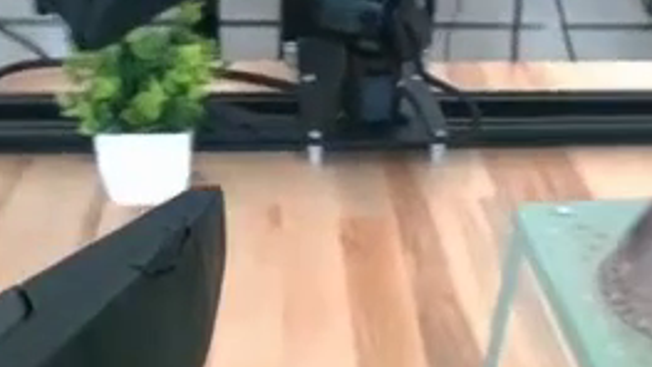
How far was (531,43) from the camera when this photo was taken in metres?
2.939

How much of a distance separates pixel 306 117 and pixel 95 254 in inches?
24.10

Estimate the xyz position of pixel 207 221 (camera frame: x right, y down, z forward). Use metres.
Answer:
(-0.014, 0.004, 0.099)

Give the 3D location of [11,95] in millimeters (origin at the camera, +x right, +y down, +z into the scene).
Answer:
(-273, -78, 720)

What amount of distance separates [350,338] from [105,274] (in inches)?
17.63

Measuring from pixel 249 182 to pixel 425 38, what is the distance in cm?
19.0

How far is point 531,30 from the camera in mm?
3029

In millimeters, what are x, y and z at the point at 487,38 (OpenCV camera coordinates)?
(607, -545, 2968)

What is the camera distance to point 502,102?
749 millimetres

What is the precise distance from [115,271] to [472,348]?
1.492ft

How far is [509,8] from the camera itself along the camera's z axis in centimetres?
318.3

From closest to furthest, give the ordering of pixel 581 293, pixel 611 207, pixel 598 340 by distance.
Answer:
pixel 598 340, pixel 581 293, pixel 611 207

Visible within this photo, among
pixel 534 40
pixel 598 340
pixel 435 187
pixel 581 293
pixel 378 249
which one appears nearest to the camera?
pixel 598 340

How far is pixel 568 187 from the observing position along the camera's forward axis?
66.4 centimetres

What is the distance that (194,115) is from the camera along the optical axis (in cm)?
58.0

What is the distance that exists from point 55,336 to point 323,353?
447mm

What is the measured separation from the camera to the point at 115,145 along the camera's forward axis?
0.584 metres

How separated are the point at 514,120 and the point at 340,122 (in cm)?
15.9

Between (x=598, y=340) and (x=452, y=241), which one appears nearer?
(x=598, y=340)

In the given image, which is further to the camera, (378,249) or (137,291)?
(378,249)

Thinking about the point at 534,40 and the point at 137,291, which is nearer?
the point at 137,291

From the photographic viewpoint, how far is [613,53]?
2.917 meters

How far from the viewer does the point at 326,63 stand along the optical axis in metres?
0.694
